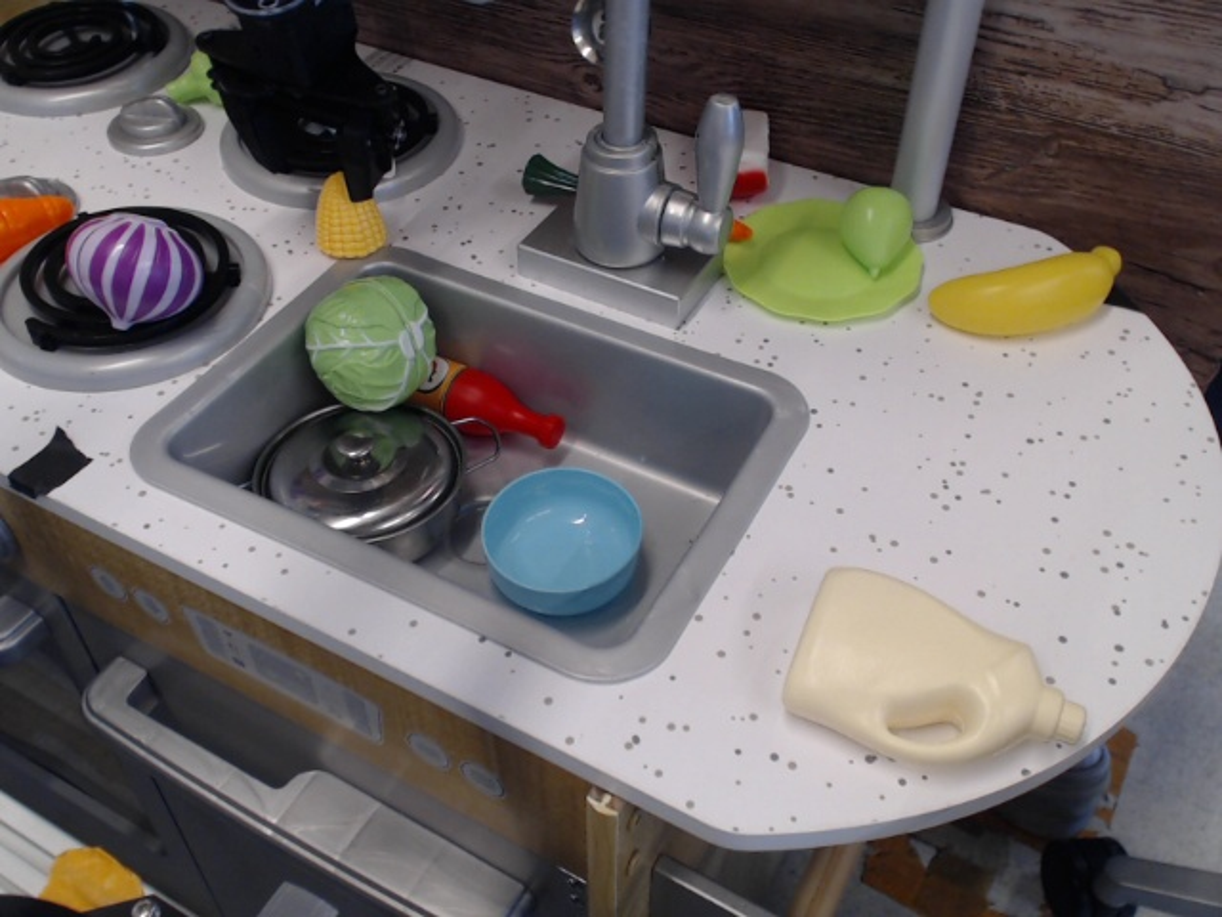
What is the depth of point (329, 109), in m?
0.539
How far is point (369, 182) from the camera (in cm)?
55.6
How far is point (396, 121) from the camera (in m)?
0.535
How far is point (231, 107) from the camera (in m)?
0.549
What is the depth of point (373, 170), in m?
0.549
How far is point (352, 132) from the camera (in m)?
0.529
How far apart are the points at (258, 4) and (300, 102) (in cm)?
6.4
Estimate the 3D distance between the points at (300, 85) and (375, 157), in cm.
4.5
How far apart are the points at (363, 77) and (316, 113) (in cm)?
3.4
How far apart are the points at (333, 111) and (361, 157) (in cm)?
2.4
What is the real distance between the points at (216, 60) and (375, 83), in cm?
8.4
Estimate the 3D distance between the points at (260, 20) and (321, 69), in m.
0.045
